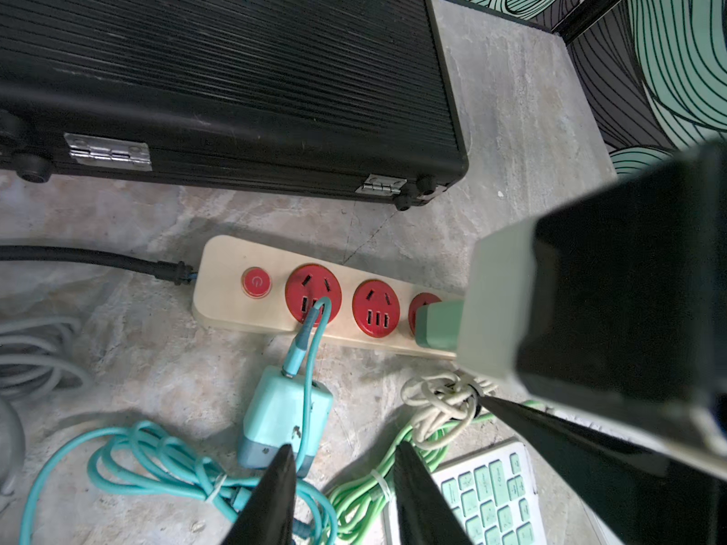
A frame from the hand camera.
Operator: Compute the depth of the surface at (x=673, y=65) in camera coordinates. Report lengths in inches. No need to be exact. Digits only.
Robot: 20
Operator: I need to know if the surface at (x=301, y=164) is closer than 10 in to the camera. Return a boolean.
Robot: True
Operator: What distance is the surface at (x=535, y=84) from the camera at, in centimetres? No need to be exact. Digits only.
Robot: 46
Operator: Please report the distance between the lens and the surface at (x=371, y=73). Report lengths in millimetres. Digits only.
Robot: 211
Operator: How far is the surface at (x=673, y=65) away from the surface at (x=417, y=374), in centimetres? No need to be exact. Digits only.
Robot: 63
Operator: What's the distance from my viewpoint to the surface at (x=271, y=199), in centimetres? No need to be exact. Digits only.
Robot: 22
